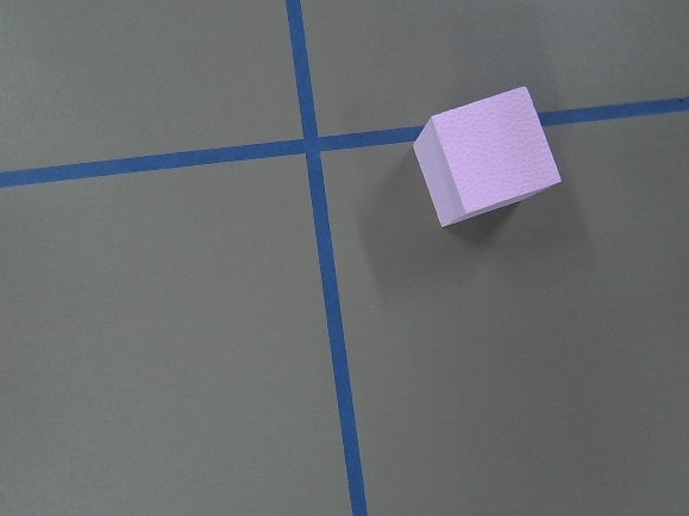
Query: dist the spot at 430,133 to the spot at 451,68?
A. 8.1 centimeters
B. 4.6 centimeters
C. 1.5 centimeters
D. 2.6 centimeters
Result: A
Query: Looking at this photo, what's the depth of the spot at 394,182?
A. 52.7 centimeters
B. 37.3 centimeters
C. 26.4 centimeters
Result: B
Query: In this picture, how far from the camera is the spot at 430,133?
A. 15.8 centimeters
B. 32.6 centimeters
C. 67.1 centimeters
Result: B
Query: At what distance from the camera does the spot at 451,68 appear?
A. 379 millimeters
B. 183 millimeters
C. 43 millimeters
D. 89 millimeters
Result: A
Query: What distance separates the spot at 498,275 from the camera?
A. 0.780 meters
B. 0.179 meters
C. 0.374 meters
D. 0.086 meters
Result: C
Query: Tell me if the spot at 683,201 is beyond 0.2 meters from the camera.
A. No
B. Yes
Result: B
